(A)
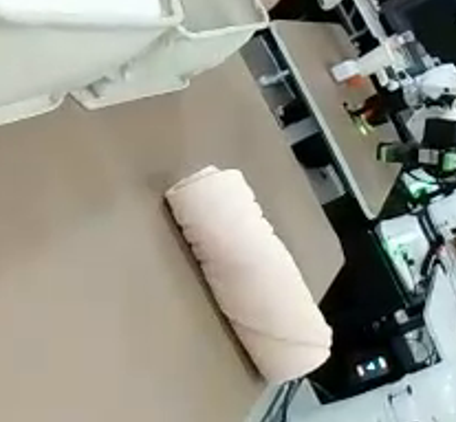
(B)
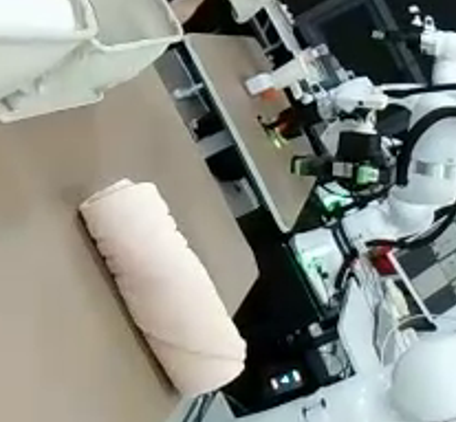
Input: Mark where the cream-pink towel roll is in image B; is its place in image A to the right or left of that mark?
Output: Right
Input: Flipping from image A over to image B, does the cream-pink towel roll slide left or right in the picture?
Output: Left
